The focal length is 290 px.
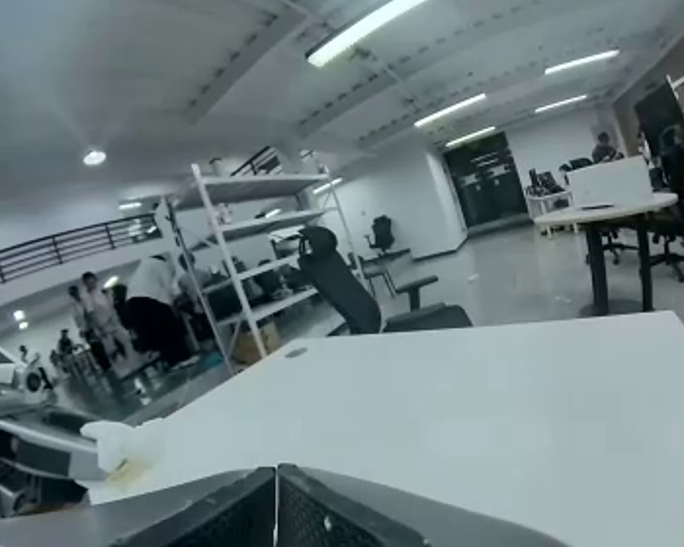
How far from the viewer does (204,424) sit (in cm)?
41.4

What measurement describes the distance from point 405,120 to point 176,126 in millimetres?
3901

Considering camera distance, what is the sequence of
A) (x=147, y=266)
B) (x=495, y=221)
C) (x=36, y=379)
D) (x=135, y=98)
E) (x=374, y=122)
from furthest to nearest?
1. (x=495, y=221)
2. (x=374, y=122)
3. (x=147, y=266)
4. (x=135, y=98)
5. (x=36, y=379)

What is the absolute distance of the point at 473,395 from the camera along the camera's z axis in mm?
324

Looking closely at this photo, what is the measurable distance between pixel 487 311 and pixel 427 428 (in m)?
2.819

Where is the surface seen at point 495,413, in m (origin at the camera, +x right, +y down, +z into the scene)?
(0.166, 0.138, 0.281)

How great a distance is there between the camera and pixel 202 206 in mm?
2592

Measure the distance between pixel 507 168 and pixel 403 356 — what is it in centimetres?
690.2

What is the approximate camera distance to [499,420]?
0.880 feet

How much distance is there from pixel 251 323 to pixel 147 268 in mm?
1668

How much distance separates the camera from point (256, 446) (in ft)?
1.072

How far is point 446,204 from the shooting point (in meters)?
5.709

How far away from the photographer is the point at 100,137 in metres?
2.385

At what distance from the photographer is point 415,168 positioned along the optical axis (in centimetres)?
560.6

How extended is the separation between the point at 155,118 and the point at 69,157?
1.062m

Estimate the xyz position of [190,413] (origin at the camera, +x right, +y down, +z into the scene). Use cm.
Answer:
(-28.5, 26.6, 47.3)

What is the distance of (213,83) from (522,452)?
10.952ft

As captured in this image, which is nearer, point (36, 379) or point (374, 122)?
point (36, 379)

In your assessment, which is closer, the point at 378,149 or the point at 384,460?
the point at 384,460

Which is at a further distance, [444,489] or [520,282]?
[520,282]

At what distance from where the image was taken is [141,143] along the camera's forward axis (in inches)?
113.59

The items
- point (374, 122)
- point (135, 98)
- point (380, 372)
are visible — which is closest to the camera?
point (380, 372)

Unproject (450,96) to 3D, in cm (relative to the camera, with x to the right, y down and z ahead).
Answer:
(190.9, -300.4, 482.2)
